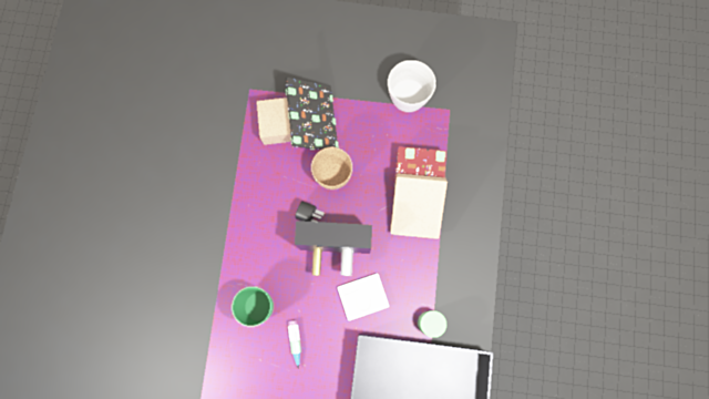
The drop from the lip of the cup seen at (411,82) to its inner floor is 6.7 centimeters.
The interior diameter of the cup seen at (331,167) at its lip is 7.8 centimeters.
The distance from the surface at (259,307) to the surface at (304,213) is 20.8 centimeters.
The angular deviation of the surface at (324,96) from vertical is 52 degrees.
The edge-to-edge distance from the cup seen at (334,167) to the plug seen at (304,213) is 4.1 centimeters.
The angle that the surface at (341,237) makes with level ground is 0 degrees.
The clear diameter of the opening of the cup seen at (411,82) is 9.3 centimeters.
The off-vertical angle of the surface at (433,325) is 90 degrees.
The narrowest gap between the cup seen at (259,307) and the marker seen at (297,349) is 3.6 centimeters.
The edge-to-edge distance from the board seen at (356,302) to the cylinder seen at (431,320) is 6.4 centimeters.
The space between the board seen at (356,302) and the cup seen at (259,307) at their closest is 13.0 centimeters.
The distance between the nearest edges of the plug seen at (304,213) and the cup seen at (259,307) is 15.5 centimeters.
